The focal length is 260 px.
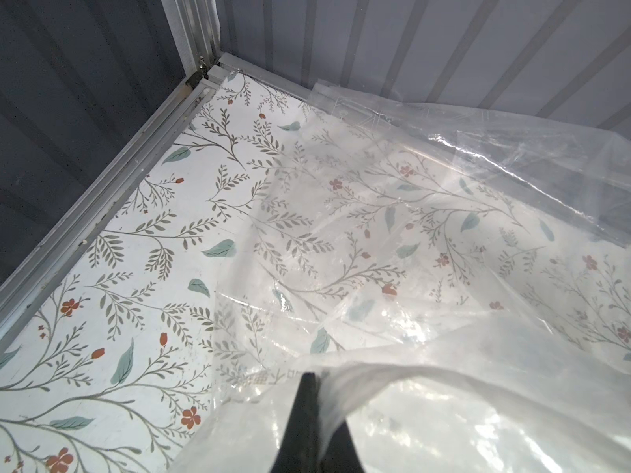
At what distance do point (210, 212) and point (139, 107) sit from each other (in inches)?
7.47

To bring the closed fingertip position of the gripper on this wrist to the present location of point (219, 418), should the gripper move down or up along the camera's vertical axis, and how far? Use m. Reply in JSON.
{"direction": "down", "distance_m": 0.087}

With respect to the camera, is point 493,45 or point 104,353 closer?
point 104,353

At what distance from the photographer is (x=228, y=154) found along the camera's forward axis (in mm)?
305

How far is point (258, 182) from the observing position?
0.973 ft

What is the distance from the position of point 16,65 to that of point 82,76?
0.177 ft

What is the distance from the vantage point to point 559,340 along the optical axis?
268 mm

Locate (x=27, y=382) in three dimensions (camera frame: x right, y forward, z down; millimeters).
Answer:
(-227, 206, 108)

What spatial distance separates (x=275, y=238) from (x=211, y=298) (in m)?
0.082

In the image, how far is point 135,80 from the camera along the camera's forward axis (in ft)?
1.059

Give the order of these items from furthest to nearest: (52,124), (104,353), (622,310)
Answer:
1. (622,310)
2. (52,124)
3. (104,353)

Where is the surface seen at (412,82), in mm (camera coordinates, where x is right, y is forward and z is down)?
(118, 323, -177)

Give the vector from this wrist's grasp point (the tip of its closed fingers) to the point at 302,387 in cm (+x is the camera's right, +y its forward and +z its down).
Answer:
(-0.4, -1.1, -0.5)

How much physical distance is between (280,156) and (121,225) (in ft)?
0.579

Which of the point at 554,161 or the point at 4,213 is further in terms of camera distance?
the point at 554,161

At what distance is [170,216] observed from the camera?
269mm

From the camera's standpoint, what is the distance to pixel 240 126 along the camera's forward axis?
0.320m

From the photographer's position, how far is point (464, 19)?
0.837 ft

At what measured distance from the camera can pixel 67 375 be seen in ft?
0.693

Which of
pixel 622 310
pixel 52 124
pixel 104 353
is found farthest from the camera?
pixel 622 310

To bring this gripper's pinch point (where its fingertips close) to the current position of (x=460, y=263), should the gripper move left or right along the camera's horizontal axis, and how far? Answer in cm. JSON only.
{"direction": "right", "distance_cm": 16.0}

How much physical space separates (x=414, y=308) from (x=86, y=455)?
0.957 feet

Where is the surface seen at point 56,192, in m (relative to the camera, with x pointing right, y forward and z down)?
(-0.282, 0.286, -0.044)

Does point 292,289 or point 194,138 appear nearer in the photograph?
point 292,289

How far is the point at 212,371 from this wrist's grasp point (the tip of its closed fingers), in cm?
16.8

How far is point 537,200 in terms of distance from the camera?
0.336m

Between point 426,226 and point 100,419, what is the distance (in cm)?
34.2
